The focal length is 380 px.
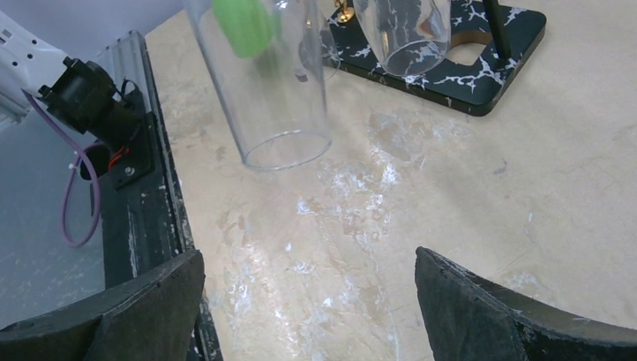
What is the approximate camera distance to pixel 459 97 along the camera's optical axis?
1.342 ft

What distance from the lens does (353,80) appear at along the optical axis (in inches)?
19.75

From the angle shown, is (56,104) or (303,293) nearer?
(303,293)

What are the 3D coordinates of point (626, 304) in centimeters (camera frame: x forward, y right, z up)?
(29.0, 23.5, -9.4)

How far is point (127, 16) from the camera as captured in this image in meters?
0.761

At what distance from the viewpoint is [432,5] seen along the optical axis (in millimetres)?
296

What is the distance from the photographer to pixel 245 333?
0.386 meters

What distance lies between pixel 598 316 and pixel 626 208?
96 mm

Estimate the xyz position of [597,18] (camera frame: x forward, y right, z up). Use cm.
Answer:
(41.9, 30.1, 17.5)

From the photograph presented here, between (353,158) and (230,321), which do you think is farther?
(353,158)

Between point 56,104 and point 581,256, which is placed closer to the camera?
point 581,256

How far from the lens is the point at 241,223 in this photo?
1.492 ft

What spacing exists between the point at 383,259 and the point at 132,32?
0.714 metres

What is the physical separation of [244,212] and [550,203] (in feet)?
1.050

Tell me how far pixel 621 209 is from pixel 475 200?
0.114 meters

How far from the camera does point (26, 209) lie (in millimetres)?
627

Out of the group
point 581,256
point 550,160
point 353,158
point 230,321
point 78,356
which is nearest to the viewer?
point 78,356

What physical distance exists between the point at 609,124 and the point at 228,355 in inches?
16.93

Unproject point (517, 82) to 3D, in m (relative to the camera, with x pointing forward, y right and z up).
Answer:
(0.415, 0.213, 0.105)

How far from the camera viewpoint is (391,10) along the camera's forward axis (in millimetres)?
291

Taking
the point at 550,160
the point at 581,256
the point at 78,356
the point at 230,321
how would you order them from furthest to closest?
the point at 230,321
the point at 550,160
the point at 581,256
the point at 78,356

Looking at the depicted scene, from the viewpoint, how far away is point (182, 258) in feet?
0.419

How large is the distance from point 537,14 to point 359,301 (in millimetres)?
365
